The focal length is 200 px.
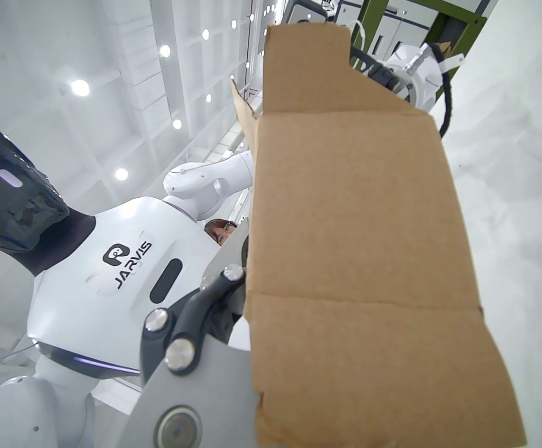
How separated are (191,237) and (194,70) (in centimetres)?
598.0

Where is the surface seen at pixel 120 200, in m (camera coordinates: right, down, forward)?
(-3.043, -0.295, 4.294)

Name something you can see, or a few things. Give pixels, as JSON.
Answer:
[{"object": "carton", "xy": [352, 211]}]

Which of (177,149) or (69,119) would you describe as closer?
(69,119)

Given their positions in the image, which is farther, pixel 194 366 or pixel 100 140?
pixel 100 140

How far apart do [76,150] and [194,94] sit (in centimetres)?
302.6

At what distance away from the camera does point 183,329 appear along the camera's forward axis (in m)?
0.062

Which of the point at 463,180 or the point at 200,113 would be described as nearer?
the point at 463,180

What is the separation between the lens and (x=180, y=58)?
4429 mm

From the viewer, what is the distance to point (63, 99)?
3.110m

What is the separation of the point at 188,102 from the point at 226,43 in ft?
6.949

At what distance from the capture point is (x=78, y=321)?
24.7 cm

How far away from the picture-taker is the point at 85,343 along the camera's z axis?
0.245 meters

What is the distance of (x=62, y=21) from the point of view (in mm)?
2684

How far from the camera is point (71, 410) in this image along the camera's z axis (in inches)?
9.78

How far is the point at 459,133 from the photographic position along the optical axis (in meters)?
0.313

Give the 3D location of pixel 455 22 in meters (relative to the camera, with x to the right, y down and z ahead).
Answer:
(0.627, -0.613, 0.539)

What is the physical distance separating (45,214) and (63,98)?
4.464m
